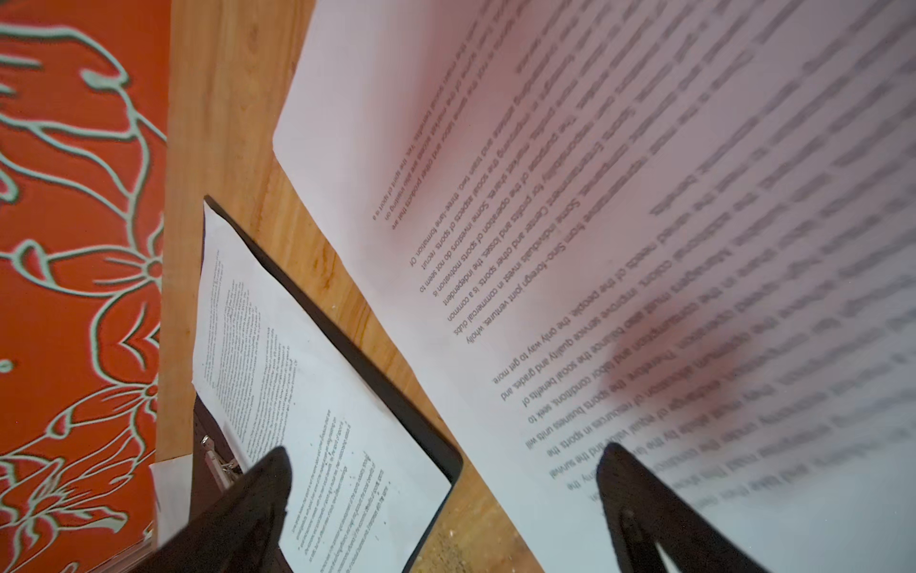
quick check: the paper sheet at (281, 390) left or right of the tool tip Left.
What is the forward (approach-axis) distance from the jaw tips to the paper sheet at (281, 390)? Roughly is fine. 126 millimetres.
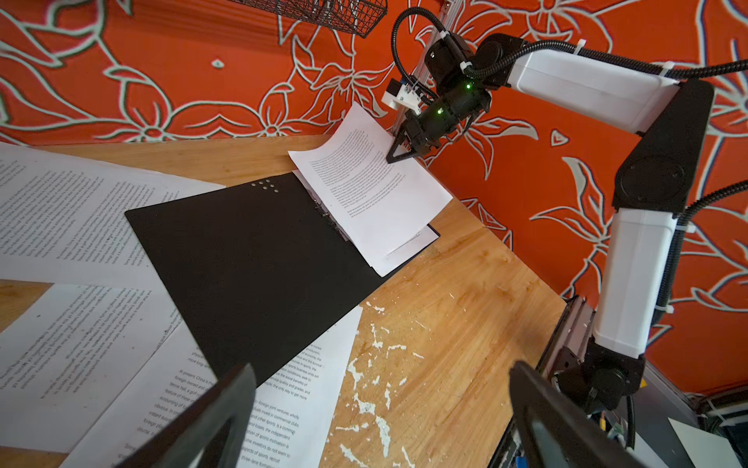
quick check: the black folder at (261, 272) left or right of the tool tip Left.
What is the forward (approach-axis) distance from the jaw tips to the black folder at (261, 272)? Roughly is fine. 268 millimetres.
